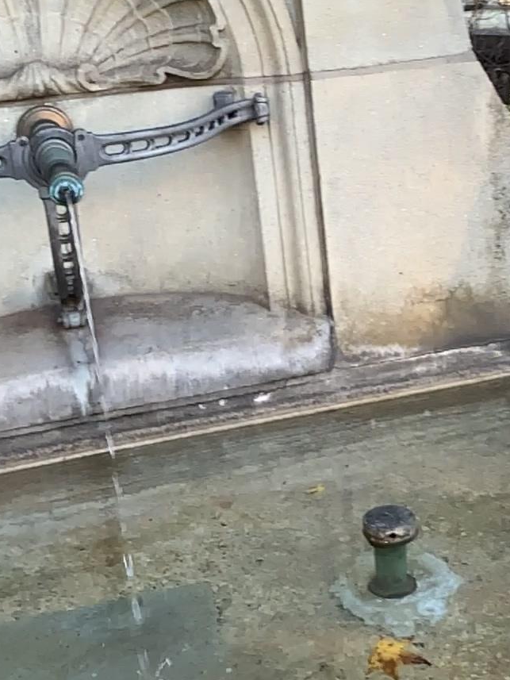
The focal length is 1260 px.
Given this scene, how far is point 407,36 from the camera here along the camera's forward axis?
2196mm

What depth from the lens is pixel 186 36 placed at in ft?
7.36

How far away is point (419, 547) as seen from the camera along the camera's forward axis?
2.36 meters

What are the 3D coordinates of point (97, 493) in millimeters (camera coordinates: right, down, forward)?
(-282, 277, 2344)

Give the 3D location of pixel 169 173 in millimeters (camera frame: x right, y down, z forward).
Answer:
(-156, -304, 2303)

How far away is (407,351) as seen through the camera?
7.81 feet

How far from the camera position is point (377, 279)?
2328mm

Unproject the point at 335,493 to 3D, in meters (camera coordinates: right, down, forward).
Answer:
(0.15, 0.29, 2.38)

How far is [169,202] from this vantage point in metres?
2.32

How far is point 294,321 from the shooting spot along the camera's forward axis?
2.36 metres

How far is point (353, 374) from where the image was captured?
237cm

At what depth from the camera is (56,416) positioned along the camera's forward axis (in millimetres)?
2266
